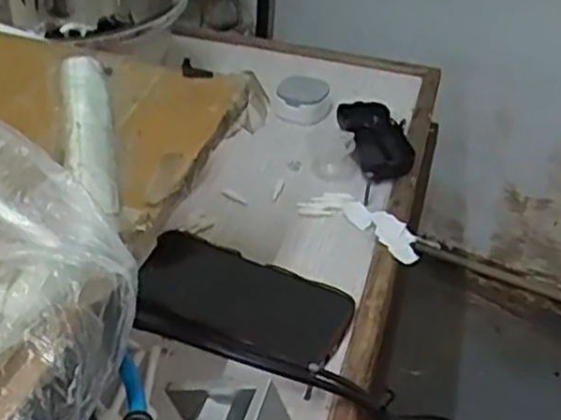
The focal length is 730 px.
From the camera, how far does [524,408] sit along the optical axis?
1.476 m

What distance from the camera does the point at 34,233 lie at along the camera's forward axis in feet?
1.017

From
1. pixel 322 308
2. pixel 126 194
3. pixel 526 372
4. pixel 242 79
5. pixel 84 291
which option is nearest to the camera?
pixel 84 291

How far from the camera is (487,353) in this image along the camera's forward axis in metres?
1.546

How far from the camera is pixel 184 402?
1.265 ft

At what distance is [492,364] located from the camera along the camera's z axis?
4.960 ft

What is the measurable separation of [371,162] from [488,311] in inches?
42.65

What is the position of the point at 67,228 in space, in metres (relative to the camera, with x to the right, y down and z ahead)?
(-0.092, 0.008, 0.316)

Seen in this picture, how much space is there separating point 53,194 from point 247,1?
4.378ft

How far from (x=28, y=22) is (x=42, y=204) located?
0.510m

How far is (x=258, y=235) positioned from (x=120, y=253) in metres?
0.290

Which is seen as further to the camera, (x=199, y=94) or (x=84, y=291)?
(x=199, y=94)

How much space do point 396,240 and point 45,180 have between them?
333mm

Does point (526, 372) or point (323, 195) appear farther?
point (526, 372)

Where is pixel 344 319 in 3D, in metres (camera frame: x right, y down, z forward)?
(0.046, 0.079, 0.525)

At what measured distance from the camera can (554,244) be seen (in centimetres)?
154.4

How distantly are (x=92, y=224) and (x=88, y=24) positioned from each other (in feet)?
1.929

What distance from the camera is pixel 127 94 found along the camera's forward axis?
45.8 cm

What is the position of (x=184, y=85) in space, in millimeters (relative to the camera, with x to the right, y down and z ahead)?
(-62, -79, 464)

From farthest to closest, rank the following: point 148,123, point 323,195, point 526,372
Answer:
point 526,372 → point 323,195 → point 148,123

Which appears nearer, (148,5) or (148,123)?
(148,123)

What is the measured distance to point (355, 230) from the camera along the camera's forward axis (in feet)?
2.026

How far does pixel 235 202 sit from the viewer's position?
648 millimetres
